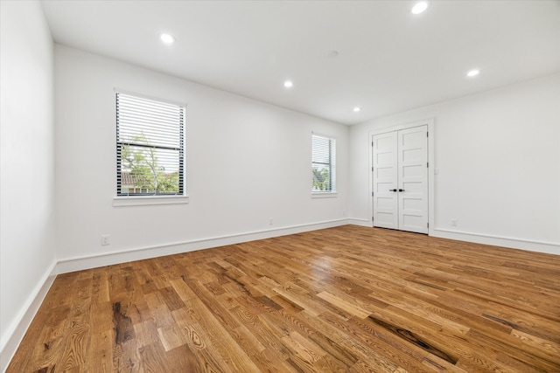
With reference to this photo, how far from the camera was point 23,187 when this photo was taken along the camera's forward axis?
1650mm

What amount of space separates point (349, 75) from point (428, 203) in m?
3.23

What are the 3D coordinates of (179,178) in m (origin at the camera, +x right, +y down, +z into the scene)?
(-1.62, -0.13, 3.59)

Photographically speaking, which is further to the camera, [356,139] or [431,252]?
[356,139]

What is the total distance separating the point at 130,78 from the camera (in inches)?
124

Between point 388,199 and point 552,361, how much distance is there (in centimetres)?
440

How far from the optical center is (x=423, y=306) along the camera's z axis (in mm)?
1902

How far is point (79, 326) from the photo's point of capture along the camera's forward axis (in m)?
1.64

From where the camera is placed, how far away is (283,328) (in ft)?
5.21

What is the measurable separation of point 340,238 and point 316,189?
4.90 ft

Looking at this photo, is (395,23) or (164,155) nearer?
(395,23)

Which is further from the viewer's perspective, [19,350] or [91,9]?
[91,9]

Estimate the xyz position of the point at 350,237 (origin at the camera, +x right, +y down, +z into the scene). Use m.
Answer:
(1.48, 1.07, 4.68)

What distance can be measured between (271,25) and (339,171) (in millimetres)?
4321

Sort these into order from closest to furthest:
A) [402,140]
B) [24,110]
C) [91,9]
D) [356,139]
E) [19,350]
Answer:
[19,350] → [24,110] → [91,9] → [402,140] → [356,139]

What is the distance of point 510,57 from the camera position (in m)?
3.02

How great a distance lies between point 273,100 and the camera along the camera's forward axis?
14.8 feet

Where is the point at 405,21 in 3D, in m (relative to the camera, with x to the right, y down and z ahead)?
(1.32, -1.74, 2.35)

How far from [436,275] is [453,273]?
0.82 feet

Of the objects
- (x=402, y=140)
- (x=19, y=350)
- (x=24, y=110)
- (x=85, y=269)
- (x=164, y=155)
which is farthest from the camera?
(x=402, y=140)

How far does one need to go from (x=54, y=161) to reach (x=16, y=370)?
228cm

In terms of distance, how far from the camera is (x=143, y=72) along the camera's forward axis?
3244 mm

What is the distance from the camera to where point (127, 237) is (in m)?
3.07
